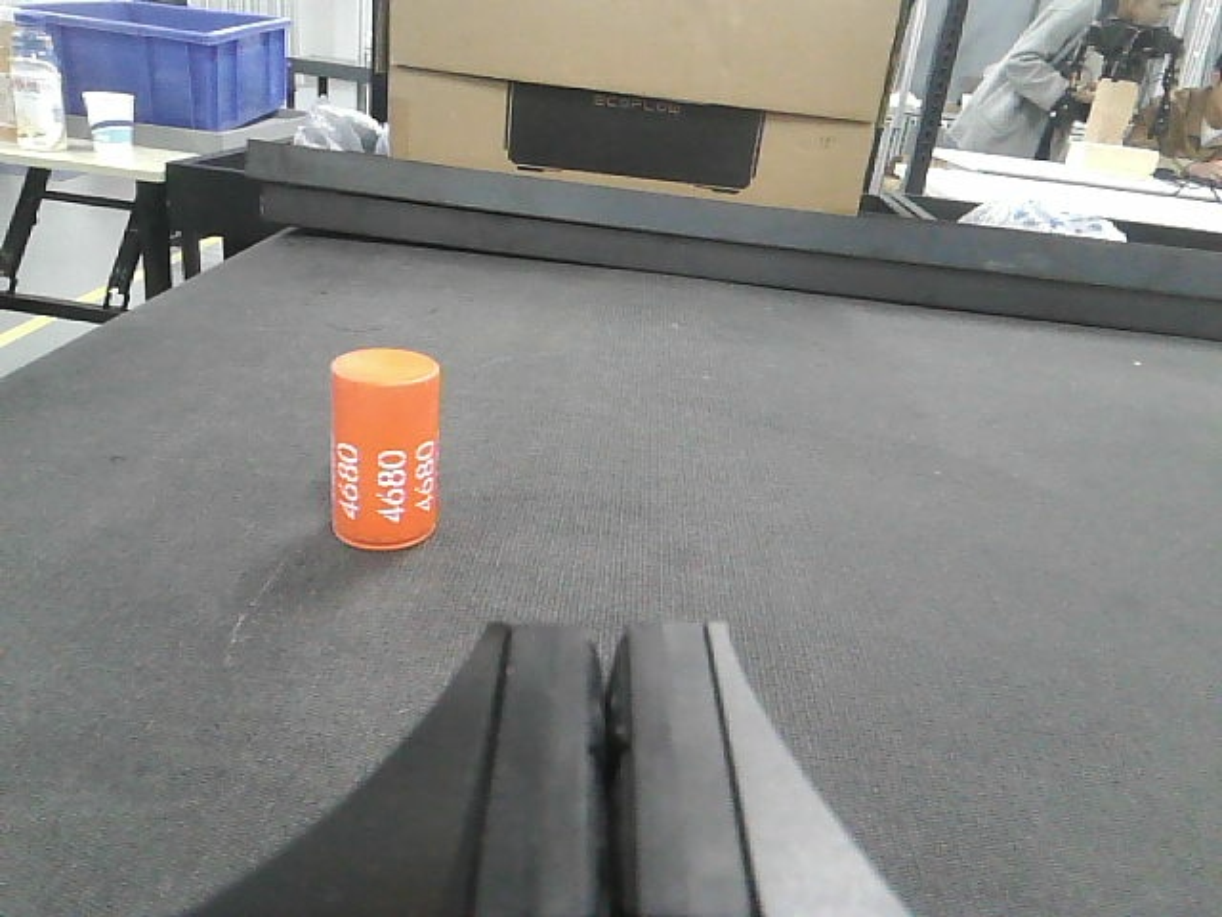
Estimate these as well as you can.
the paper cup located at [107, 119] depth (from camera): 1.46 m
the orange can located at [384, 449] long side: 0.09 m
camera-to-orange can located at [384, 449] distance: 0.40 m
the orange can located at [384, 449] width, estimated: 0.04 m
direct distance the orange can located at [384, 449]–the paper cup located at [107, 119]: 1.32 m
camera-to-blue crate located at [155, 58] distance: 1.50 m
